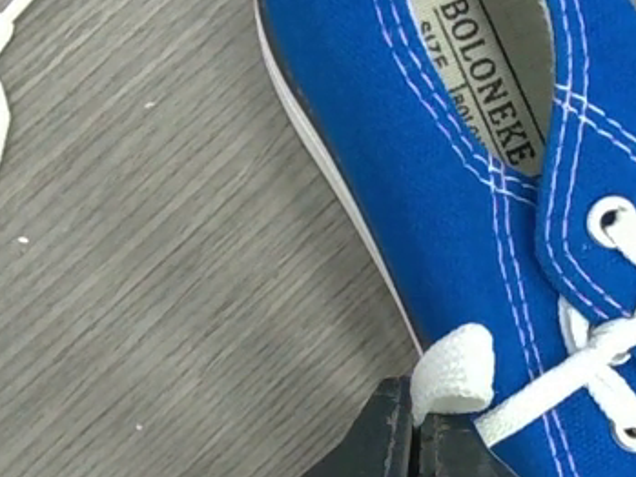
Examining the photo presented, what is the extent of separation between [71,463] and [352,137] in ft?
0.343

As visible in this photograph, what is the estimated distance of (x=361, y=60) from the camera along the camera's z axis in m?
0.144

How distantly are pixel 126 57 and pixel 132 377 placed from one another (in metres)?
0.079

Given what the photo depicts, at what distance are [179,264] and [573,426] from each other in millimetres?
103

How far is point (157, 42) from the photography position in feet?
0.676

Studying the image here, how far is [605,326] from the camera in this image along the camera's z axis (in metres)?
0.135

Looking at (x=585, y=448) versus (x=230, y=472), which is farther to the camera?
(x=230, y=472)

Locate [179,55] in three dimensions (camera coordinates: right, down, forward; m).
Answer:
(-0.033, -0.045, 0.205)

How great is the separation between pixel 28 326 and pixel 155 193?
4.4 centimetres

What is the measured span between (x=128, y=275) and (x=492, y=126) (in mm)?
94

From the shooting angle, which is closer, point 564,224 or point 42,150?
point 564,224

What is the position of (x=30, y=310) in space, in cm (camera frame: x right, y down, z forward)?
(-6.8, 1.8, 19.8)

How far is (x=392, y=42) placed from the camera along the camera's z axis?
0.141 m

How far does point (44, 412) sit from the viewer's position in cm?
19.4

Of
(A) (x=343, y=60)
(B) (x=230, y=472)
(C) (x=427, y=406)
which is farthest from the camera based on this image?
(B) (x=230, y=472)

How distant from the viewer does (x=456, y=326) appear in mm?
144

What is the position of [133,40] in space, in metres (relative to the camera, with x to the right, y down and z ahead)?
(-0.044, -0.048, 0.207)

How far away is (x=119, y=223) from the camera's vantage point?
0.200 metres

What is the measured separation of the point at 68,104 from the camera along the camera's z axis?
205 millimetres

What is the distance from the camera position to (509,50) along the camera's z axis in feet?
0.585

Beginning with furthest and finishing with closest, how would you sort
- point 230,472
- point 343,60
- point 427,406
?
point 230,472 > point 343,60 > point 427,406

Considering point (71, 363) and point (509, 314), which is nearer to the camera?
point (509, 314)

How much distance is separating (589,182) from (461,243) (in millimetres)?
25
